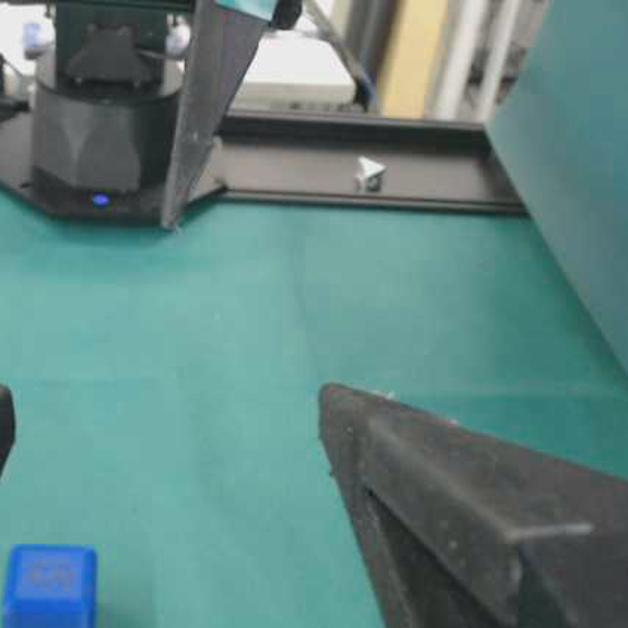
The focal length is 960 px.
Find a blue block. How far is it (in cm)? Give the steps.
Pixel: (50, 579)
Endpoints: (3, 603), (95, 606)
Apparent size = √((95 − 3)² + (606 − 603)²) = 92 px
Actual size ≈ 3.8 cm
Depth = focal length × actual size ÷ apparent size = 960 × 3.8 ÷ 92 = 39.7 cm
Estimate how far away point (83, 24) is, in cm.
69.4
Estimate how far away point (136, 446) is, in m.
0.545
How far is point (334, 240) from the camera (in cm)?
75.0
